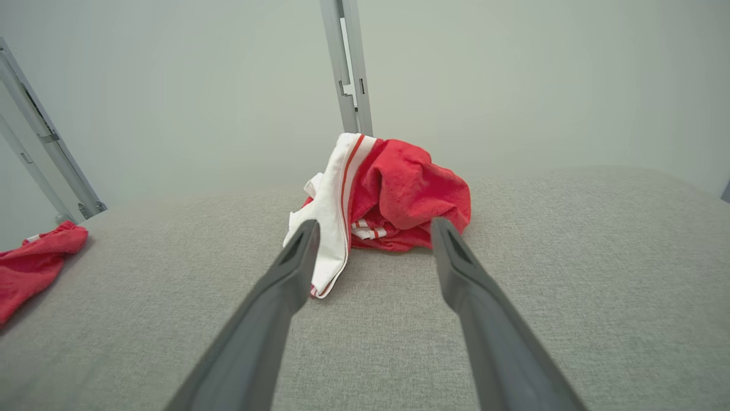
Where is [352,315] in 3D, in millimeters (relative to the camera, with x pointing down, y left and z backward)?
(93, 10, -237)

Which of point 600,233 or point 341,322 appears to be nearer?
point 341,322

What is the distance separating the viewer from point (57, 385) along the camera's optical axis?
8.79 inches

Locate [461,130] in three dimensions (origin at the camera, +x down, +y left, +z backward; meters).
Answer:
(-0.188, -0.242, -0.706)

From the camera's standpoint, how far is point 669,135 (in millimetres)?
637

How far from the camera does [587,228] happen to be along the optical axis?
0.295 metres

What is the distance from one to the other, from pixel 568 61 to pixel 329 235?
680 mm

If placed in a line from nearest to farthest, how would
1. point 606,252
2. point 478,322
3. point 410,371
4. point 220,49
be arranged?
point 478,322 < point 410,371 < point 606,252 < point 220,49

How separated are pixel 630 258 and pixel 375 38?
2.017 feet

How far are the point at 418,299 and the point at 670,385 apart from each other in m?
0.166

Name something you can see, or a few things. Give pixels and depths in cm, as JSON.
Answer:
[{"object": "garment", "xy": [388, 194], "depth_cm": 24.4}]

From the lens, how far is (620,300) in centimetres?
21.6

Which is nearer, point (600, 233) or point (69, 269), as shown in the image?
point (600, 233)

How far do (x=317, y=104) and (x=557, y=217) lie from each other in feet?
2.000

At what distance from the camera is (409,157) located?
24.4cm

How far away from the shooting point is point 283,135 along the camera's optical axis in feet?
2.601

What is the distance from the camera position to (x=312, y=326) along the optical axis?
23.4 centimetres

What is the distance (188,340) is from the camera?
24.0 cm
